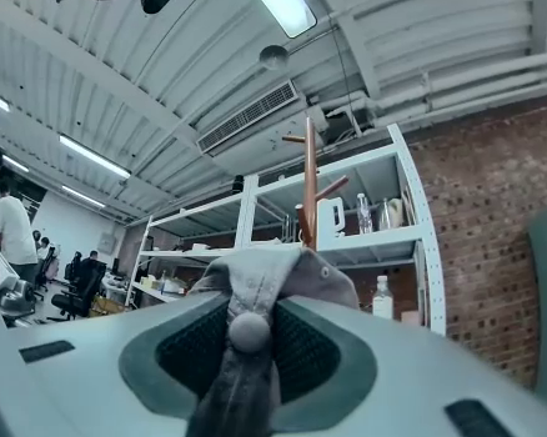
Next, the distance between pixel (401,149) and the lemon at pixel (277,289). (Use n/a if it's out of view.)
n/a
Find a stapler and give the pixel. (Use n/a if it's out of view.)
n/a
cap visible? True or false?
true
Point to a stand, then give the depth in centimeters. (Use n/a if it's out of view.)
(310,179), 48.7 cm
